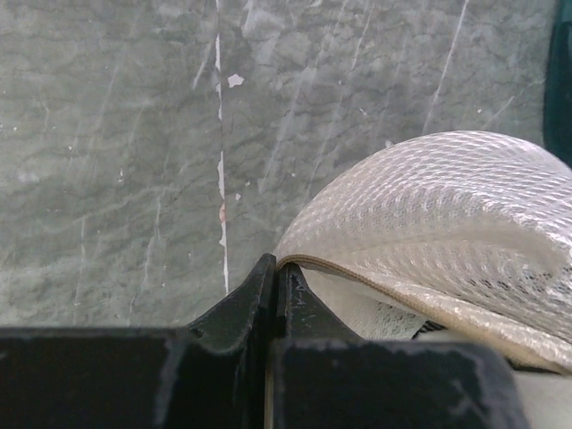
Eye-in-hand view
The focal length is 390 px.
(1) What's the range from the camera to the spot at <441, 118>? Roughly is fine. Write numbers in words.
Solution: twenty-eight centimetres
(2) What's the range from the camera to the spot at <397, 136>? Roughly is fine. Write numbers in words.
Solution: twenty-six centimetres
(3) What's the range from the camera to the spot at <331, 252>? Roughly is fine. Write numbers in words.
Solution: thirteen centimetres
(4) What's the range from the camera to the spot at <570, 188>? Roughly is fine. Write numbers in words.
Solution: eleven centimetres
